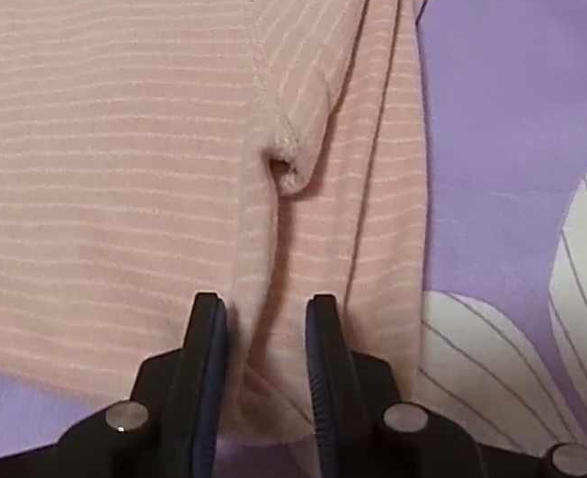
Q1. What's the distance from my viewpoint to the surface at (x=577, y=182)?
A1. ~6.0in.

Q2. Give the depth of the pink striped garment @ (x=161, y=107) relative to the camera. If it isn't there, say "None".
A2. ~5.9in.

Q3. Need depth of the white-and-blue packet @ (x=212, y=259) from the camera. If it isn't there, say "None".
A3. None

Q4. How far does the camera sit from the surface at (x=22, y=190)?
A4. ~6.0in.

